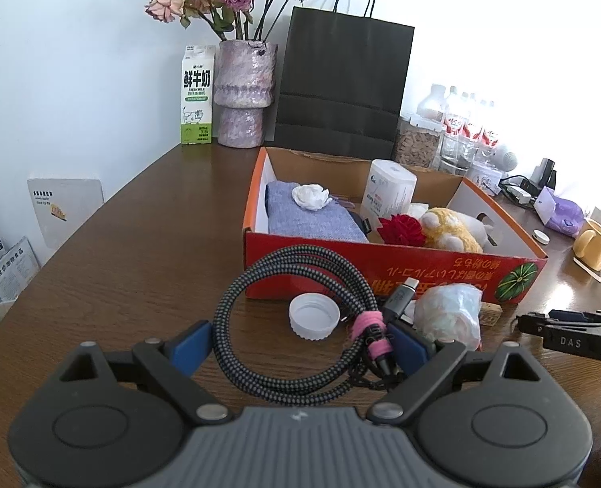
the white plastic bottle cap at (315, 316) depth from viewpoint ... 23.5 centimeters
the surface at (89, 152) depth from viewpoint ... 74.1 centimeters
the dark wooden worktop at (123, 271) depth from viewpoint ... 27.2 centimeters
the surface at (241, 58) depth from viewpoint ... 51.0 centimeters
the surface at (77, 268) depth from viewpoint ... 26.3 centimeters
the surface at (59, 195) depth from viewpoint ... 81.9 centimeters
